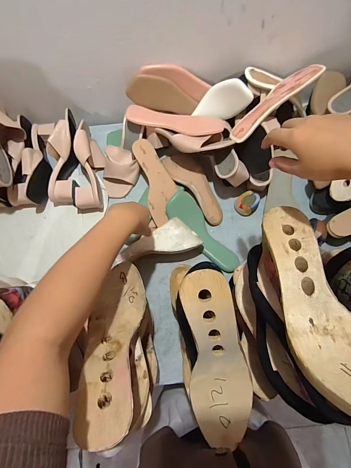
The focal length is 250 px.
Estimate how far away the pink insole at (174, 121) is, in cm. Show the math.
Opposite edges: (124, 114), (223, 130)
Actual size ≈ 25.2 cm
Apparent size = sqrt((223 - 124)^2 + (130 - 114)^2) = 100 px
Depth = focal length * actual size / apparent size = 250 * 25.2 / 100 = 63.0 cm
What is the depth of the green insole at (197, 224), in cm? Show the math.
Opposite edges: (170, 198), (238, 265)
Actual size ≈ 23.5 cm
Apparent size = sqrt((238 - 170)^2 + (265 - 198)^2) = 95 px
Depth = focal length * actual size / apparent size = 250 * 23.5 / 95 = 61.8 cm
